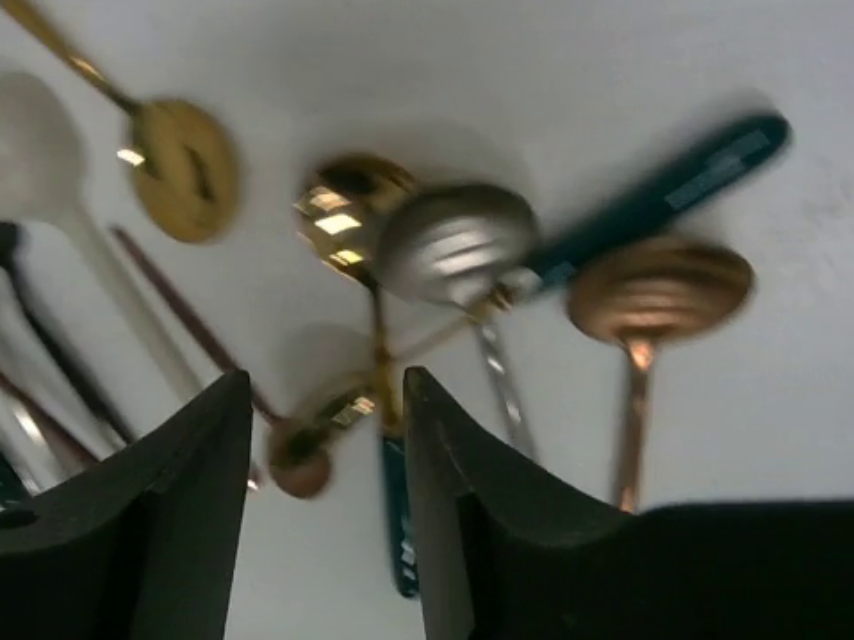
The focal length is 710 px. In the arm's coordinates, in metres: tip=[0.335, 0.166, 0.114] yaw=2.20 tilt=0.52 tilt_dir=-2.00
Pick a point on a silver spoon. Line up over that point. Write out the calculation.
Silver spoon: pixel (451, 237)
Going straight down, the gripper lands at: (393, 268)
Offset right in the picture ≈ 0.017 m
Offset up in the picture ≈ 0.011 m
Picture right, in the arm's axes = (cos(yaw), sin(yaw)) = (cos(2.20), sin(2.20)) = (-0.589, 0.808)
Picture up, in the arm's axes = (-sin(yaw), cos(yaw)) = (-0.808, -0.589)
Move = offset right × picture right + offset up × picture up = 0.017 × (-0.589, 0.808) + 0.011 × (-0.808, -0.589) = (-0.019, 0.007) m
New position = tip + move = (0.335, 0.166) + (-0.019, 0.007) = (0.316, 0.173) m
Distance to move = √((-0.019)² + 0.007²) = 0.02025 m
Lined up to begin with (within 0.02 m)? 0.02025 ≥ 0.02, so no
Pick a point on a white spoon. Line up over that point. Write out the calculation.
White spoon: pixel (9, 154)
Going straight down, the gripper lands at: (393, 268)
Offset right in the picture ≈ -0.123 m
Offset up in the picture ≈ 0.028 m
Picture right, in the arm's axes = (cos(yaw), sin(yaw)) = (cos(2.20), sin(2.20)) = (-0.589, 0.808)
Picture up, in the arm's axes = (-sin(yaw), cos(yaw)) = (-0.808, -0.589)
Move = offset right × picture right + offset up × picture up = -0.123 × (-0.589, 0.808) + 0.028 × (-0.808, -0.589) = (0.050, -0.116) m
New position = tip + move = (0.335, 0.166) + (0.050, -0.116) = (0.385, 0.050) m
Distance to move = √(0.050² + (-0.116)²) = 0.126 m
Lined up to begin with (within 0.02 m)? 0.126 ≥ 0.02, so no
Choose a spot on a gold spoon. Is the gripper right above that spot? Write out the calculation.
Gold spoon: pixel (658, 291)
Going straight down, the gripper lands at: (393, 268)
Offset right in the picture ≈ 0.073 m
Offset up in the picture ≈ 0.000 m
Picture right, in the arm's axes = (cos(yaw), sin(yaw)) = (cos(2.20), sin(2.20)) = (-0.589, 0.808)
Picture up, in the arm's axes = (-sin(yaw), cos(yaw)) = (-0.808, -0.589)
Move = offset right × picture right + offset up × picture up = 0.073 × (-0.589, 0.808) + 0.000 × (-0.808, -0.589) = (-0.043, 0.059) m
New position = tip + move = (0.335, 0.166) + (-0.043, 0.059) = (0.292, 0.225) m
Distance to move = √((-0.043)² + 0.059²) = 0.073 m
Lined up (within 0.02 m)? 0.073 ≥ 0.02, so no
